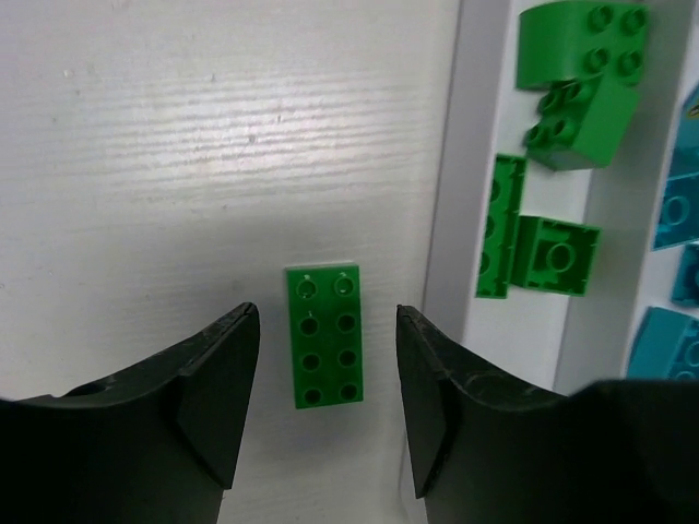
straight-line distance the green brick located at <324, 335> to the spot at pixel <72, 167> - 121 millimetres
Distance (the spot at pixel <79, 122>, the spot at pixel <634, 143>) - 230 millimetres
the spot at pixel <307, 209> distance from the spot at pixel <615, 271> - 140 millimetres
